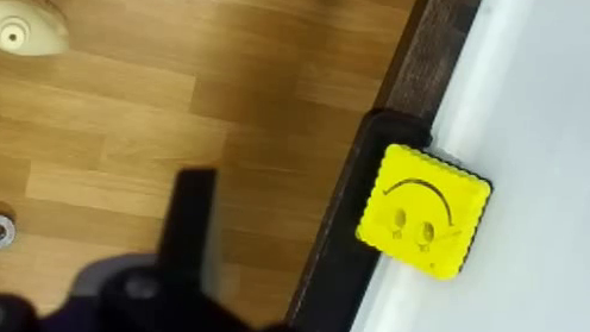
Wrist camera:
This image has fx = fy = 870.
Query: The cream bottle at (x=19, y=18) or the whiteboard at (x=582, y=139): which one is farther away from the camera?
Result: cream bottle
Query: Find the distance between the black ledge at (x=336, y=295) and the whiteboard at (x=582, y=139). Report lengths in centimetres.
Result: 15.0
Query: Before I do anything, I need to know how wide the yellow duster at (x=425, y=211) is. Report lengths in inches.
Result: 2.1
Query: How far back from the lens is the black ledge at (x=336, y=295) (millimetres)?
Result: 455
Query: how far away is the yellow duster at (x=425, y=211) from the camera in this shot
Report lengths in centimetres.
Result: 41.3
